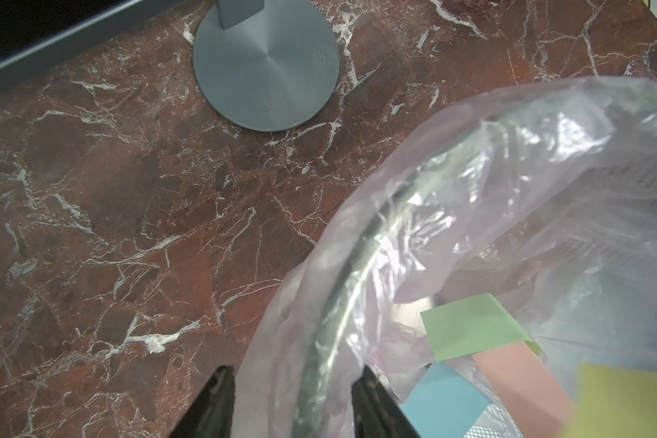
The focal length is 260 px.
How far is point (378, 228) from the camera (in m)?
0.075
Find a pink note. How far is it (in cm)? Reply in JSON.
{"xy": [515, 383], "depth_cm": 18.3}
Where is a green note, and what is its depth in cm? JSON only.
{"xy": [470, 332], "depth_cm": 19.9}
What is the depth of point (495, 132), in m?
0.078
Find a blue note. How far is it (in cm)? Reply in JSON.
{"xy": [442, 404], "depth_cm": 23.7}
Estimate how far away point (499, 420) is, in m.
0.207
